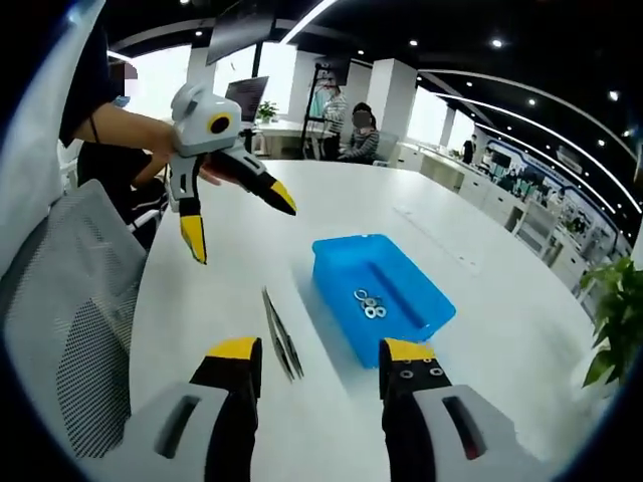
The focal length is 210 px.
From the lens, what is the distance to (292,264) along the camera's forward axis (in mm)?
306

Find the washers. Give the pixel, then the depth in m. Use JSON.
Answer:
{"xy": [369, 304], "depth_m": 0.256}

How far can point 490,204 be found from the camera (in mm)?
1875

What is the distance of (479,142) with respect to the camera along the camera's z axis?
4.695 metres

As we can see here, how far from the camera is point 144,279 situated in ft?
0.713

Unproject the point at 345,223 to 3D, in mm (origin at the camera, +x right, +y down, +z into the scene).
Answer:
(46, -45, 434)

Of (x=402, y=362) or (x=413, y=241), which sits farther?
(x=413, y=241)

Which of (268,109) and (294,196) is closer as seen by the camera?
(294,196)

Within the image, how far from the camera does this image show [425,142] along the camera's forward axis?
469.5cm

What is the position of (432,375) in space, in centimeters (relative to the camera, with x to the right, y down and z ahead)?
(4.3, 5.1, 6.4)

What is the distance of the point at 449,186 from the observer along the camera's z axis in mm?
2856

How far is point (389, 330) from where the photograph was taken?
23.2cm

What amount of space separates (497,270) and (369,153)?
1921 millimetres

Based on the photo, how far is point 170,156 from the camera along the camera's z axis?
0.185 metres

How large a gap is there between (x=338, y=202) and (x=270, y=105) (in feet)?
10.159

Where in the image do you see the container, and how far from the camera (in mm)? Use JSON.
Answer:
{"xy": [337, 291], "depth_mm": 229}

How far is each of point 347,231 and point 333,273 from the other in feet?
0.618

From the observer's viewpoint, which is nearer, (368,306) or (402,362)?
(402,362)

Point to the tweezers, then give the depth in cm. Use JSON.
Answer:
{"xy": [282, 336], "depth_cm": 20.8}

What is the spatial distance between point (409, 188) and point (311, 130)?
67.74 inches
